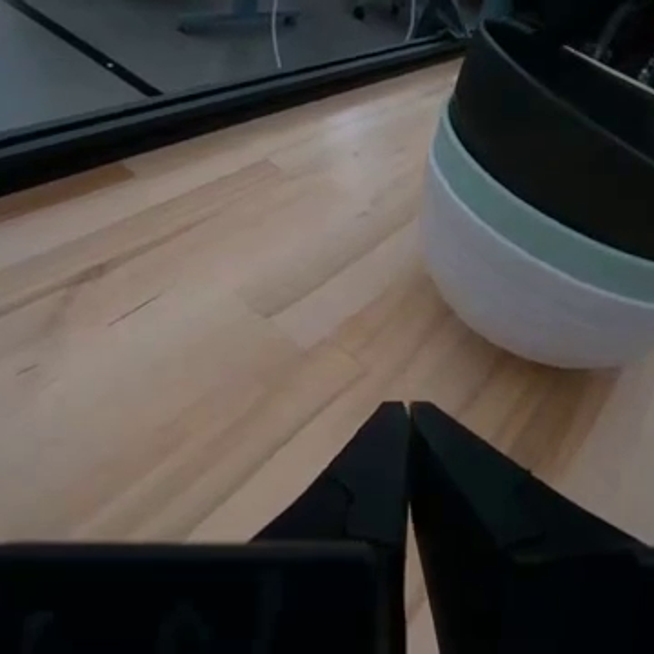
**In the picture, is moving to the white bowl near (x=547, y=311) from the centre a move away from or towards the right edge?**
towards

**Pushing it toward the image centre, which direction does the white bowl near (x=547, y=311) go: left or right?**
left

